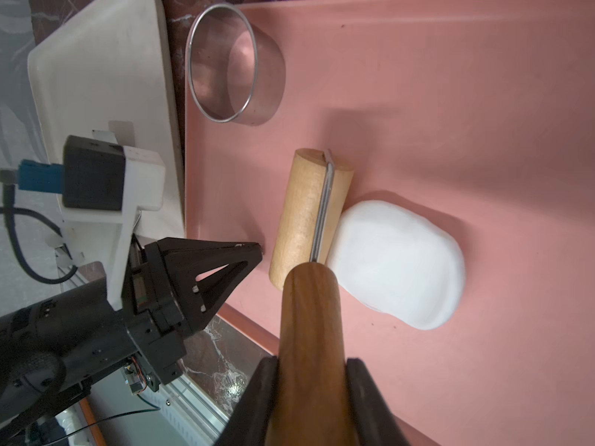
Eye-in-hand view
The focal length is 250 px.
In this picture, how far from the camera is the spot at (415, 105) (centimetres)? Just the number.
=> 14.9
What's the camera's distance to the spot at (327, 397) (centimetres)? Just the number.
=> 6.9
Need depth of the spot at (163, 149) from the camera. Give it in centimetres. Just the number.
=> 29.7
Depth estimate for the spot at (578, 108), please. Give it in centimetres. Just the number.
=> 11.2
So how far is the spot at (31, 318) from the spot at (279, 23) (centimetres)? Just the number.
=> 25.0
From the camera, how far is the spot at (31, 318) (centimetres)? Just the number.
=> 16.9
Say whether the spot at (279, 23) sits closer to the lens than the spot at (472, 173) does. Yes or no?
=> No
What's the straight distance from the spot at (327, 397) over to the spot at (578, 108) (centimetres)? Just the number.
=> 16.3
